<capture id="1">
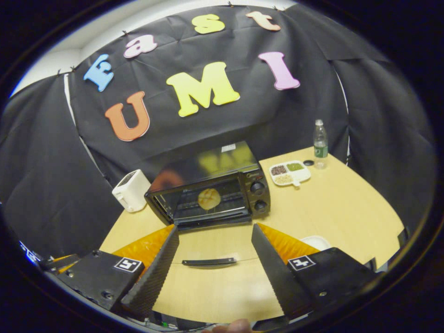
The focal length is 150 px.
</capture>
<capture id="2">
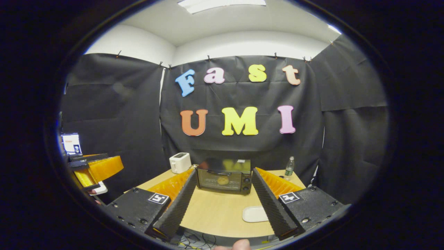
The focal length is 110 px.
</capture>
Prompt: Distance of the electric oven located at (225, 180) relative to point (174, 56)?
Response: roughly 208.5 cm

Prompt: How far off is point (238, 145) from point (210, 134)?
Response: roughly 30.6 cm

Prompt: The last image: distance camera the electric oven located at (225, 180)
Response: roughly 59.9 cm

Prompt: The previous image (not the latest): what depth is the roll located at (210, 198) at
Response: roughly 49.7 cm

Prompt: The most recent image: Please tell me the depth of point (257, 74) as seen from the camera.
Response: roughly 103.9 cm

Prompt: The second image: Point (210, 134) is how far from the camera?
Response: roughly 113.4 cm

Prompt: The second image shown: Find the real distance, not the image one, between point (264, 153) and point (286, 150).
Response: roughly 23.6 cm

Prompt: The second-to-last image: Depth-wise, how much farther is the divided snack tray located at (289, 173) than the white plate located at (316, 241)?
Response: roughly 27.2 cm

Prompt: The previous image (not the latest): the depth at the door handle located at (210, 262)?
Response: roughly 31.1 cm

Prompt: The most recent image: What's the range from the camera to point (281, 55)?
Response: roughly 97.3 cm

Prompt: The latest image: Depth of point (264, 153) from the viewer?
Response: roughly 100.5 cm

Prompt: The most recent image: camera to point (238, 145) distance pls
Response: roughly 107.4 cm

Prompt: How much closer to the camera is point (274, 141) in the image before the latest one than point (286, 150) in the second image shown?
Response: 13.3 cm

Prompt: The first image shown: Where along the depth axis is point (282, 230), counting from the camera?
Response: roughly 35.2 cm

